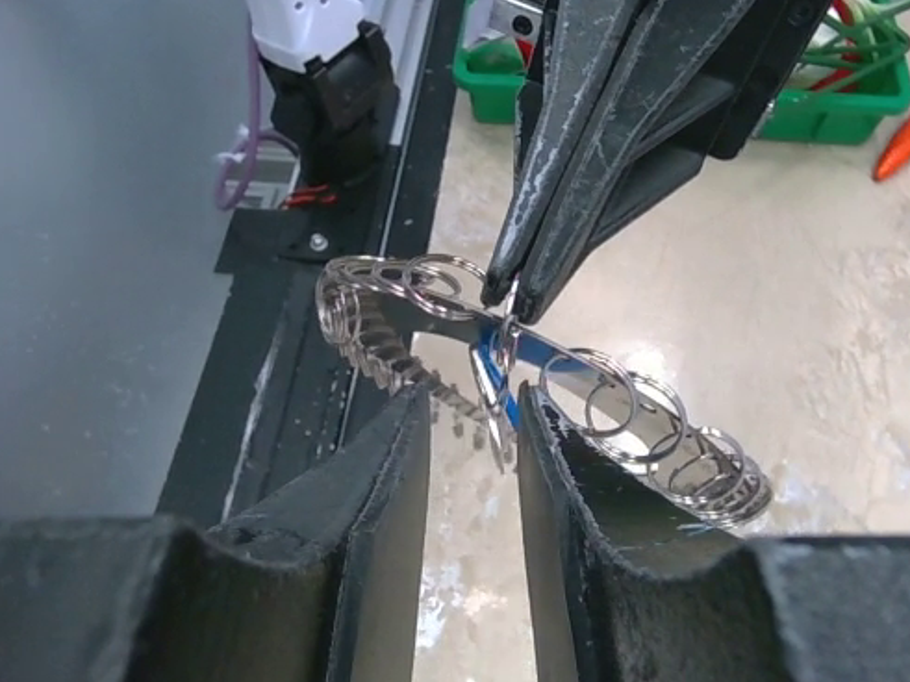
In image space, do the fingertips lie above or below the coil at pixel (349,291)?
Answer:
below
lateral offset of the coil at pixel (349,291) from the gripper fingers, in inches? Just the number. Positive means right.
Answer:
-1.3
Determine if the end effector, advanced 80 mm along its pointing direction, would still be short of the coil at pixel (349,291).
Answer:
no
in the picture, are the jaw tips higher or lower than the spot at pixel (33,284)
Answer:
lower
